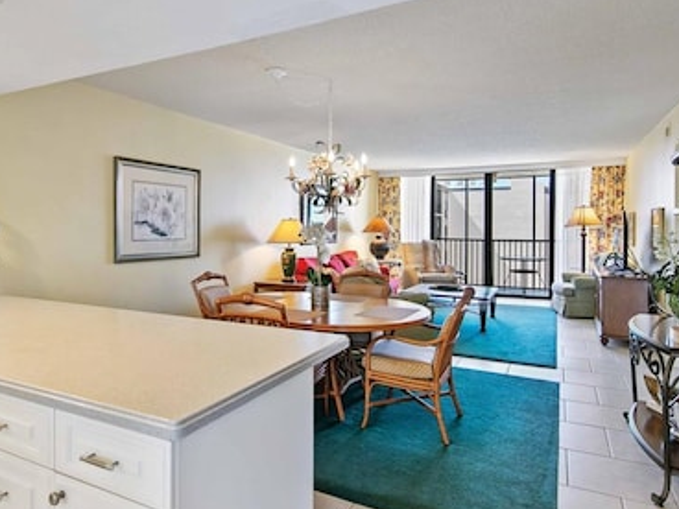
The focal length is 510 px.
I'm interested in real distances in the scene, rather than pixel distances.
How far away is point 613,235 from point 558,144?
2331 millimetres

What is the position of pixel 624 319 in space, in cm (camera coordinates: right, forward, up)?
(289, 586, -69)

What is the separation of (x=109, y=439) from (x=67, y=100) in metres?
3.18

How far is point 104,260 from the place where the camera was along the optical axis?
3.79 meters

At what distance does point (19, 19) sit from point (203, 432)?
70.4 inches

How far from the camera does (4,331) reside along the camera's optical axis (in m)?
1.76

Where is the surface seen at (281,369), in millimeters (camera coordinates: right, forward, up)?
(-167, 1388, -316)

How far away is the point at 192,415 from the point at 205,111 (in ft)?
13.3

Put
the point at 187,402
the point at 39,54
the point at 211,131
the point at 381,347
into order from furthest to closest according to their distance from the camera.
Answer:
the point at 211,131 > the point at 381,347 > the point at 39,54 > the point at 187,402

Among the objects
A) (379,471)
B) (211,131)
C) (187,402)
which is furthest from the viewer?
(211,131)

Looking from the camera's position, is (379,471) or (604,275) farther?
(604,275)

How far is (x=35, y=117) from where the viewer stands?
3.21 metres

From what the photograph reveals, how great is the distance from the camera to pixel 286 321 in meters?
3.07

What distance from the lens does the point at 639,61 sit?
147 inches

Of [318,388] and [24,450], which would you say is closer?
[24,450]

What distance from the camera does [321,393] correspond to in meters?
3.69

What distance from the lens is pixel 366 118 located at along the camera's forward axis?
5.19 metres

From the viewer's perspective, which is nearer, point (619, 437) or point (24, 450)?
point (24, 450)

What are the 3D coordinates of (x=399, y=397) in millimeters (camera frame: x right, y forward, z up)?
(403, 3808, -1039)

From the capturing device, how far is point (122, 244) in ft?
12.9

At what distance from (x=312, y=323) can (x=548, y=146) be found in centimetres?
527

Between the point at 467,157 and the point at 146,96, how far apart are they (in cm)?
536

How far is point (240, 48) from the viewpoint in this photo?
122 inches
